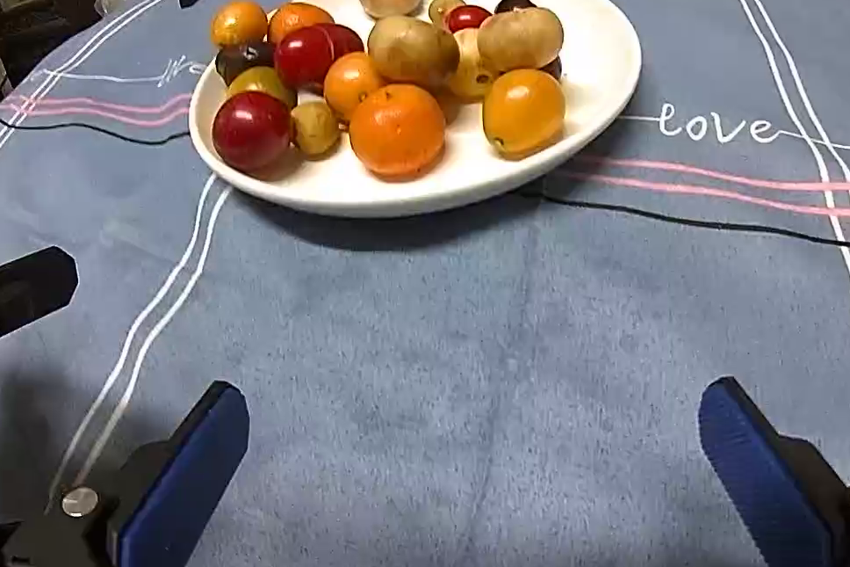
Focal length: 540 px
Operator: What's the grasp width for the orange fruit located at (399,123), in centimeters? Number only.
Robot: 4.3
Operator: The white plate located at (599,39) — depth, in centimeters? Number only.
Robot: 29.8
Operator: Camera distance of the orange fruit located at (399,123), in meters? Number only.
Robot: 0.232
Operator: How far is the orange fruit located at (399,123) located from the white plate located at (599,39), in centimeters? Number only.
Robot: 14.0
